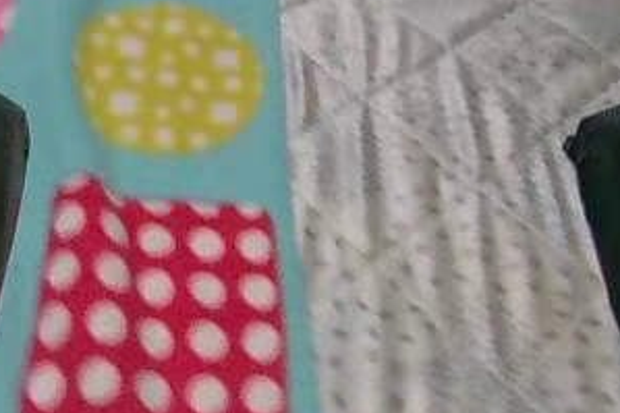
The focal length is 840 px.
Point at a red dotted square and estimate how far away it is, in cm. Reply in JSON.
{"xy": [160, 328], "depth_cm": 43.3}
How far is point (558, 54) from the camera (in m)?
0.65
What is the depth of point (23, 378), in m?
0.40
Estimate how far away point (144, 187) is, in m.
0.49
